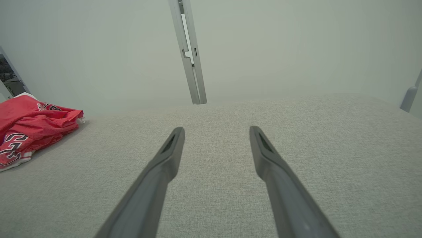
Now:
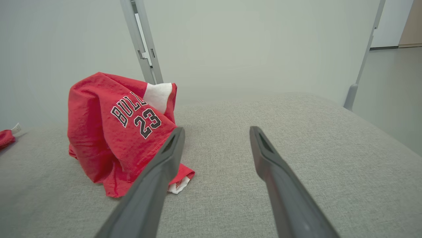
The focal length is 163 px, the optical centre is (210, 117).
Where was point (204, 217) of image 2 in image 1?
[262, 212]
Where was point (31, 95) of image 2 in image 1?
[87, 89]
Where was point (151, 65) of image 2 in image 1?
[193, 64]
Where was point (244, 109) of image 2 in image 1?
[292, 108]
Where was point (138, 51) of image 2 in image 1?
[182, 50]
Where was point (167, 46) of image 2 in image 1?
[209, 44]
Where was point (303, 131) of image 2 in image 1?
[364, 135]
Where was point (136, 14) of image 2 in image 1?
[183, 15]
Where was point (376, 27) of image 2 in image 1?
out of view
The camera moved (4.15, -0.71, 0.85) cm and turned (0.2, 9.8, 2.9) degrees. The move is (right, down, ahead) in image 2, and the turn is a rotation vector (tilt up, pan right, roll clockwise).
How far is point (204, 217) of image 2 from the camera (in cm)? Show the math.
Same point in image 1: (262, 212)
Lens distortion: small
Without the rotation = (262, 212) rotated by (-0.2, -9.8, -2.9) degrees = (237, 207)
Parallax in x = 237 - 204 = 33 px
Pixels from centre = 237 - 210 = 27 px
Depth = (focal length · move right - pixels from centre · move ahead) / parallax = (163 · 4.15 - 27 · 0.85) / 33 = (676.45 - 22.95) / 33 = 653.5 / 33 = 19.8 cm
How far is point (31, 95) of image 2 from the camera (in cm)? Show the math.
Same point in image 1: (87, 89)
Lens distortion: too large to triangulate
Estimated depth ≈ 72.9 cm
